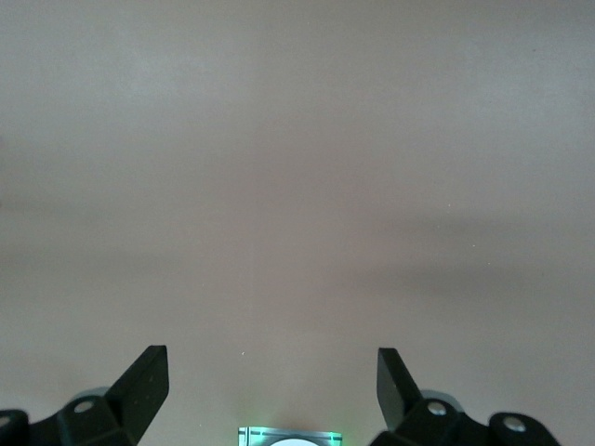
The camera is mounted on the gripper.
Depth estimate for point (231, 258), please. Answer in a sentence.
Point (231, 258) is at a depth of 23 inches.
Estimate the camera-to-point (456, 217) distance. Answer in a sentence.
Measured from the camera, point (456, 217) is 22 inches away.
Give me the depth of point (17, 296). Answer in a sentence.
Point (17, 296) sits 24 inches from the camera.
